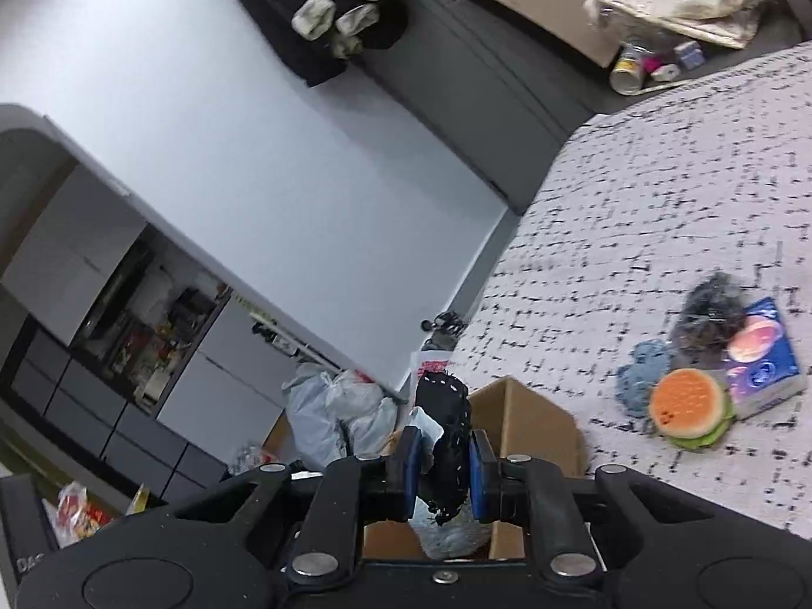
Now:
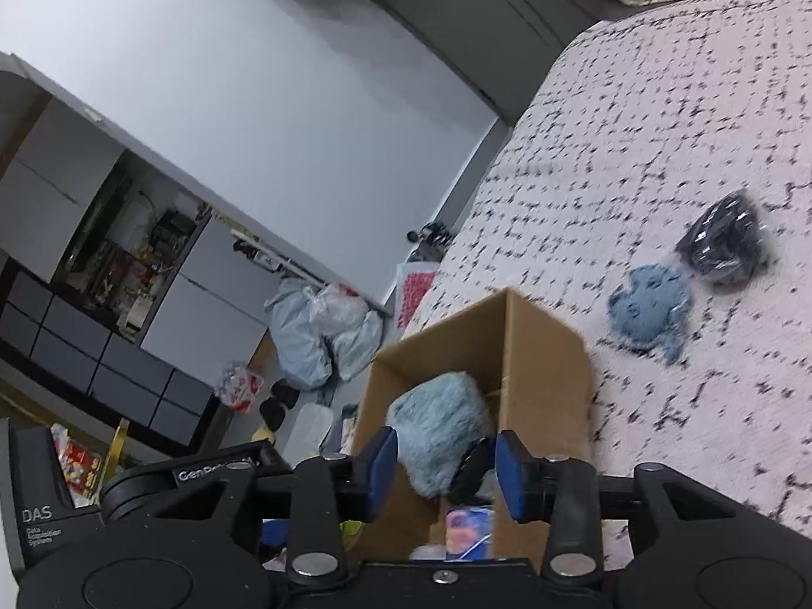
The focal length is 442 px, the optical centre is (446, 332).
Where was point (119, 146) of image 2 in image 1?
[143, 220]
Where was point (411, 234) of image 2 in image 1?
[425, 323]
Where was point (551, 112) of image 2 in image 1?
[552, 209]
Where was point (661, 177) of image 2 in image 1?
[646, 269]
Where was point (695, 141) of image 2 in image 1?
[677, 232]
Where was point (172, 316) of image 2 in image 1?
[189, 392]
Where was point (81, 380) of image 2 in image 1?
[94, 445]
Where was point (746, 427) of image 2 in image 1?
[717, 484]
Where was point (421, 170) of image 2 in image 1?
[435, 261]
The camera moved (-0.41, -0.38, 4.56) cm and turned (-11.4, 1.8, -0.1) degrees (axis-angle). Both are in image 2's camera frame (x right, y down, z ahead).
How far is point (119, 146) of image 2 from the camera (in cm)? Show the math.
In image 1: (143, 220)
Lens distortion: too large to triangulate
Depth ~ 180.7 cm
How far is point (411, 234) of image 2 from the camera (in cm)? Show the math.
In image 1: (425, 323)
Lens distortion: small
Corrected for the turn = (425, 323) rotated by (11.4, -1.8, 0.1) degrees = (410, 233)
Parallax in x = 410 - 411 = -1 px, too small to triangulate
Depth ~ 148.6 cm
